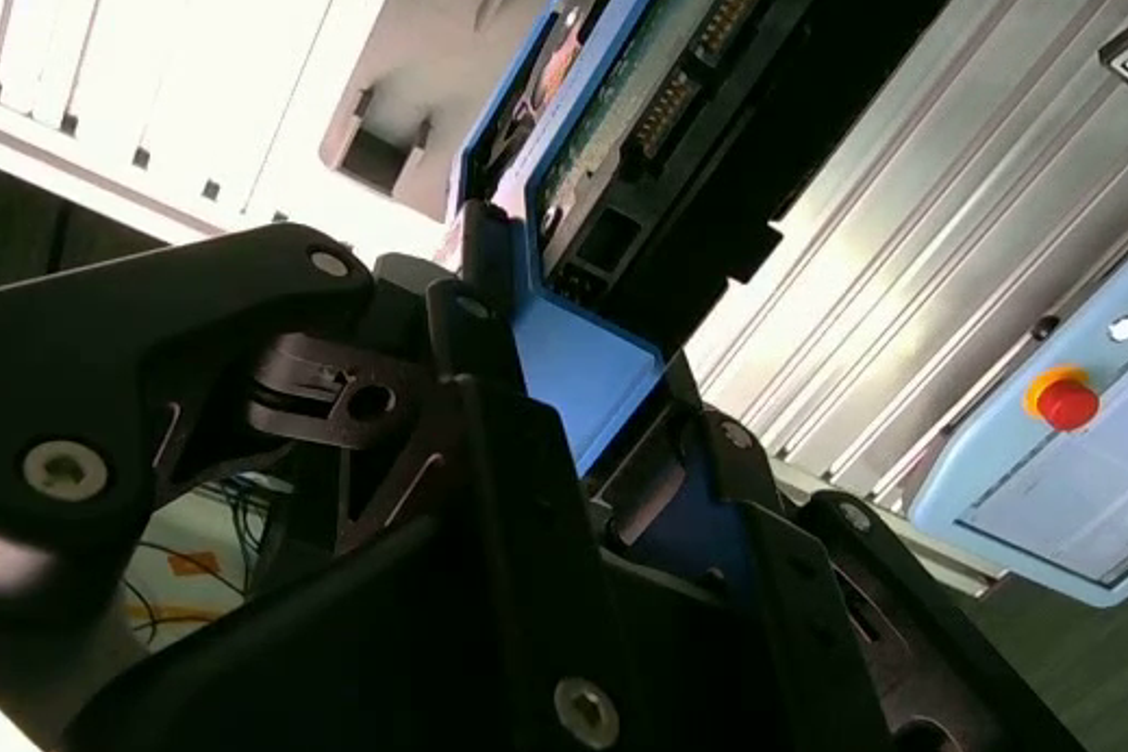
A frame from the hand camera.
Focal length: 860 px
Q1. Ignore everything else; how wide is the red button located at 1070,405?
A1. 30 millimeters

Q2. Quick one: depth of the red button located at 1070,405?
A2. 484 millimeters

